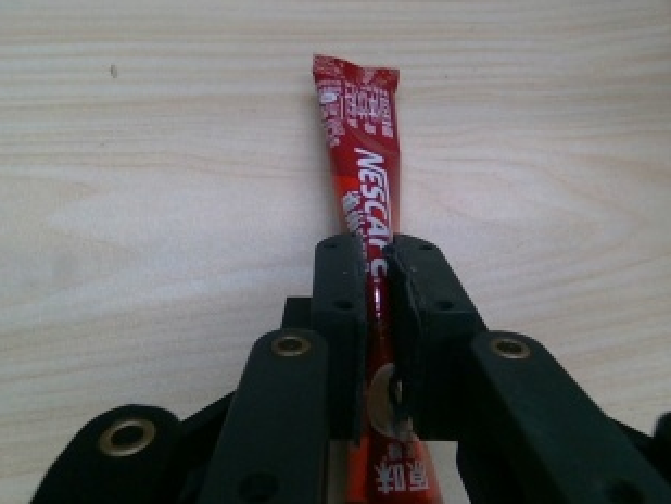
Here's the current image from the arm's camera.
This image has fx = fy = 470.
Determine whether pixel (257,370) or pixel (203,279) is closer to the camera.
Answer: pixel (257,370)
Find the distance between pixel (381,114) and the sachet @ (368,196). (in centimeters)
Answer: 3.1
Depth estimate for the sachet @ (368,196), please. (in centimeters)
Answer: 10.1
